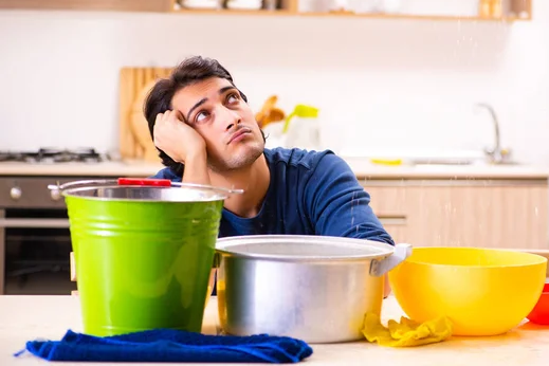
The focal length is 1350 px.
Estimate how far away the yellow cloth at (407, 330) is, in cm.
237.5
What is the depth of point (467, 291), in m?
2.421
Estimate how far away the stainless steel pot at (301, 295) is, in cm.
232.5
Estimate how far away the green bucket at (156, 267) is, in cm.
229.4
